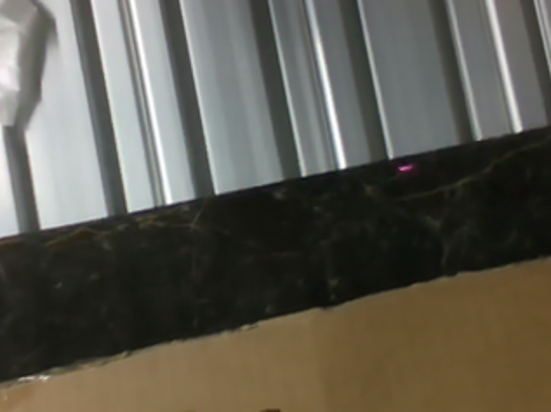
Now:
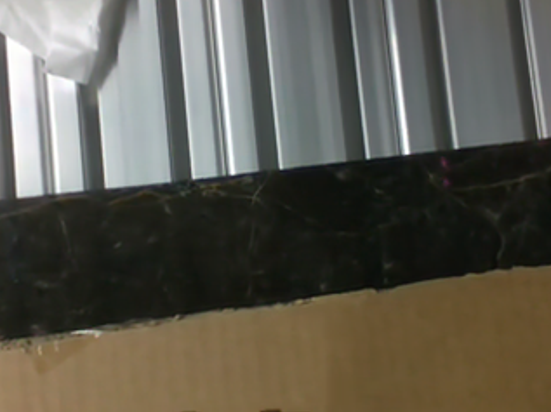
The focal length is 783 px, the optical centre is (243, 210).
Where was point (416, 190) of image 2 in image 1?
[354, 203]
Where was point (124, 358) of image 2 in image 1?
[73, 401]
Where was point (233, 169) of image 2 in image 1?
[169, 199]
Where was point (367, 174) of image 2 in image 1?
[304, 192]
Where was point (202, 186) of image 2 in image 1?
[139, 219]
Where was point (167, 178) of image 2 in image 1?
[103, 213]
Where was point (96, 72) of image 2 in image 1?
[21, 112]
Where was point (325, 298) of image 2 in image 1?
[272, 321]
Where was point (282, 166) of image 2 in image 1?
[218, 191]
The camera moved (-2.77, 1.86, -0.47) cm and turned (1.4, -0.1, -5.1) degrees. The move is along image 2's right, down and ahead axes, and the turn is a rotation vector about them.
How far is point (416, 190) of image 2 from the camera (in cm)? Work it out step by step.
Same point in image 1: (354, 203)
Lens distortion: small
Without the rotation = (354, 203) rotated by (-1.4, 0.1, 5.1) degrees = (355, 232)
Disparity in x = 355 - 416 = -61 px
Pixels from centre = 355 - 243 = 112 px
Depth = (focal length * move right - pixels from centre * move ahead) / disparity = (783 * (-2.77) - 112 * (-0.47)) / (-61) = (-2168.91 - (-52.64)) / (-61) = -2116.27 / (-61) = 34.7 cm
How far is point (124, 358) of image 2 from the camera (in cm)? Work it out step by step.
Same point in image 1: (73, 401)
Lens distortion: small
Without the rotation = (73, 401) rotated by (-1.4, 0.1, 5.1) degrees = (56, 405)
Disparity in x = 56 - 124 = -68 px
Pixels from centre = 56 - 243 = -187 px
Depth = (focal length * move right - pixels from centre * move ahead) / disparity = (783 * (-2.77) - (-187) * (-0.47)) / (-68) = (-2168.91 - 87.89) / (-68) = -2256.8 / (-68) = 33.2 cm
